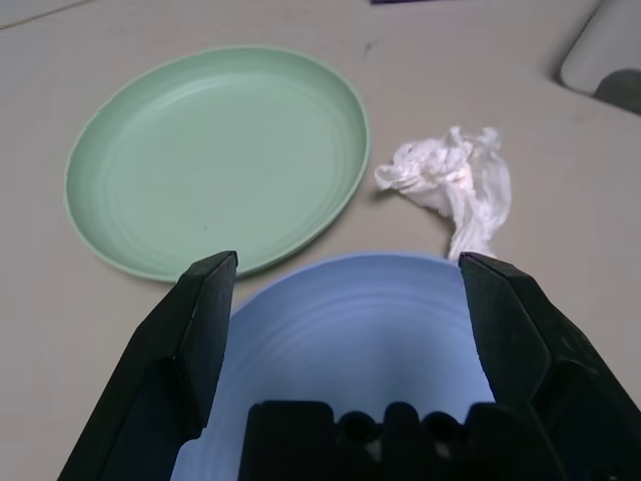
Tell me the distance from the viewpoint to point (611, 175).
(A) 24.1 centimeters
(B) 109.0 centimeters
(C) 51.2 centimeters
(A) 24.1 centimeters

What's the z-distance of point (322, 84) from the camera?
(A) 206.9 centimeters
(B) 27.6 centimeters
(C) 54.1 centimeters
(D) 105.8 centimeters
(B) 27.6 centimeters

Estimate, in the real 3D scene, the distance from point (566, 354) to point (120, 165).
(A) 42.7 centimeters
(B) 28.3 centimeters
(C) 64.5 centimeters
(B) 28.3 centimeters

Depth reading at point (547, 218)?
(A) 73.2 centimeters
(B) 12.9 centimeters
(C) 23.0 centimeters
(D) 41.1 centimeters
(C) 23.0 centimeters

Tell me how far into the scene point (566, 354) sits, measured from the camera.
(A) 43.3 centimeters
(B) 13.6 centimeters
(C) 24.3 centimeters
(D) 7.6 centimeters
(D) 7.6 centimeters

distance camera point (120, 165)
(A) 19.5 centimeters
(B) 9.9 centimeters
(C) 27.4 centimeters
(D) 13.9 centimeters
(C) 27.4 centimeters

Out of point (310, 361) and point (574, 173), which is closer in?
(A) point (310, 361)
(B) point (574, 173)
(A) point (310, 361)

